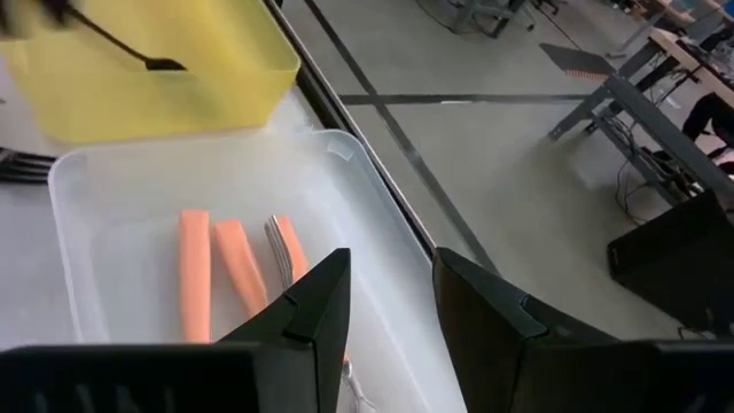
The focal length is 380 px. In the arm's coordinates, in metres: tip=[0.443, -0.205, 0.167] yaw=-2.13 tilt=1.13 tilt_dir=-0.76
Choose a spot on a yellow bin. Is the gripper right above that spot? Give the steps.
Yellow bin: pixel (103, 101)
Going straight down, the gripper lands at: (276, 401)
Gap right in the image: about -0.152 m
Gap up in the image: about 0.153 m
Image right, in the arm's axes = (cos(yaw), sin(yaw)) = (cos(-2.13), sin(-2.13)) = (-0.531, -0.848)
Image up, in the arm's axes = (-sin(yaw), cos(yaw)) = (0.848, -0.531)
Move = gap right * image right + gap up * image up = -0.152 * (-0.531, -0.848) + 0.153 * (0.848, -0.531) = (0.210, 0.048) m
Goal = tip + move = (0.443, -0.205) + (0.210, 0.048) = (0.653, -0.157) m
Distance to move = sqrt(0.210^2 + 0.048^2) = 0.215 m
Lined up (within 0.02 m)? 0.215 >= 0.02, so no
